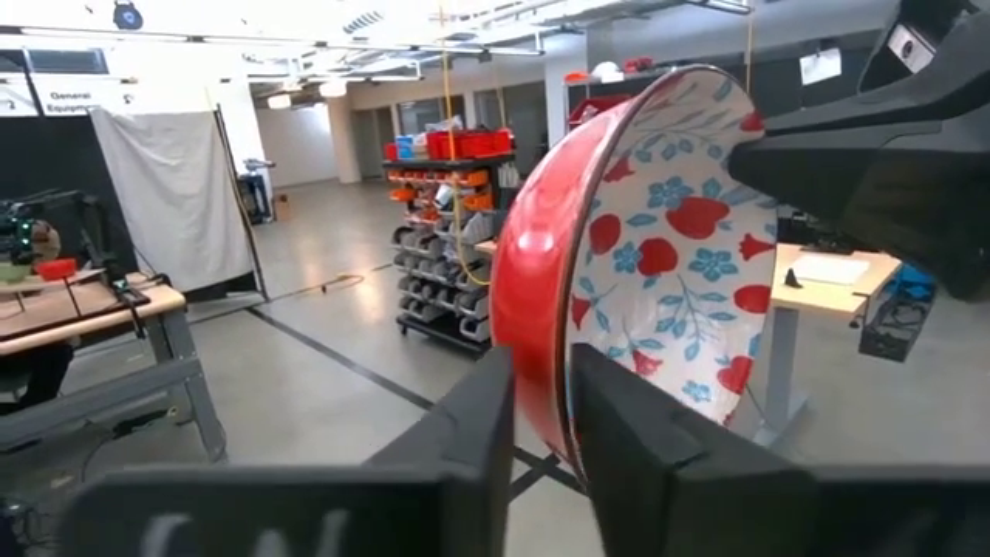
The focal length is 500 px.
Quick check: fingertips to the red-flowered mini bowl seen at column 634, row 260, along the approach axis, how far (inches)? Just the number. 2.8
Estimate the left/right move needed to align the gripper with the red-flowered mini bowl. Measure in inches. 1.5 to the right
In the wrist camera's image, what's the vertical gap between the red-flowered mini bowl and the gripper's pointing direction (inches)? 0.1 up
